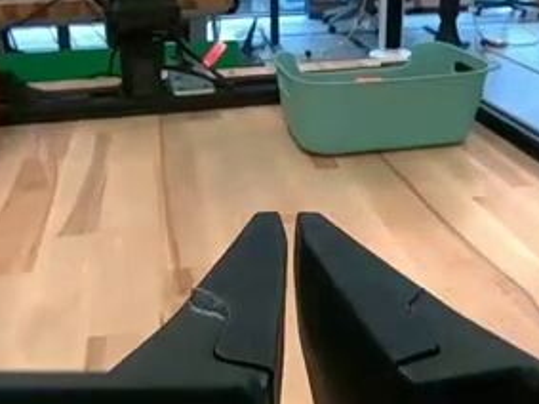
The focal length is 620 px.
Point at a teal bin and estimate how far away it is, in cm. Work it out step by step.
Location: (385, 107)
Opposite edges: (282, 106), (483, 91)
Size in the image = √((483 - 282)² + (106 - 91)²) = 202 px
Physical size ≈ 19.5 cm
Distance from the camera = focal length · physical size / size in the image = 620 · 19.5 / 202 = 59.9 cm
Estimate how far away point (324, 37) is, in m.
4.69
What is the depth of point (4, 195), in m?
0.56
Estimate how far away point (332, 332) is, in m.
0.08
